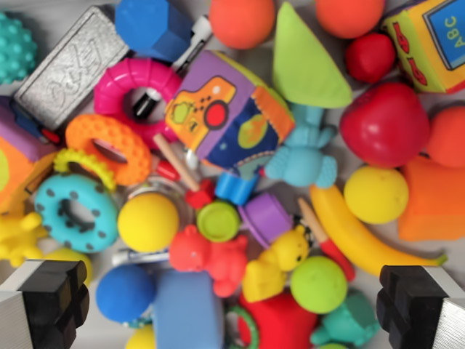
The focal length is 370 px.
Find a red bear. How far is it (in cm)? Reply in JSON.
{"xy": [192, 254], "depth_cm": 38.4}
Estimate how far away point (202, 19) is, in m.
0.362
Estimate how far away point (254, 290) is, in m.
0.392
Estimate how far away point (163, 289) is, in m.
0.421
